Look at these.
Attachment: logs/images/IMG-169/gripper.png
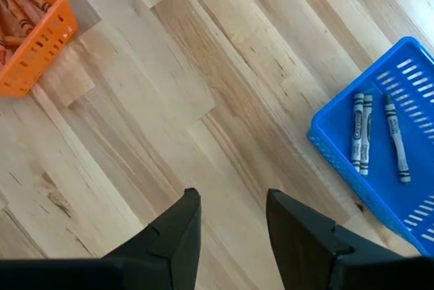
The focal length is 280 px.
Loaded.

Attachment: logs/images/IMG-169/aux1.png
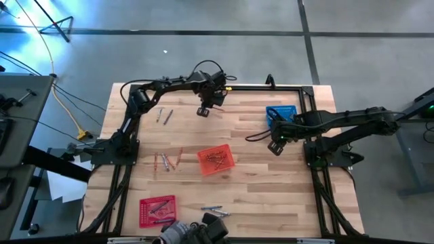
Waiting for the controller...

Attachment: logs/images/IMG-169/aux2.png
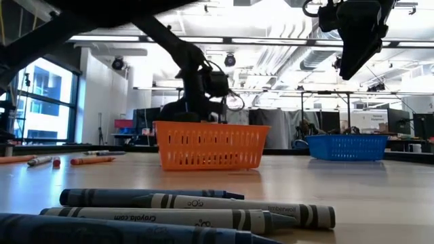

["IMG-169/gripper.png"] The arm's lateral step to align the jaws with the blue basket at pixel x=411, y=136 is 0.188 m to the right.
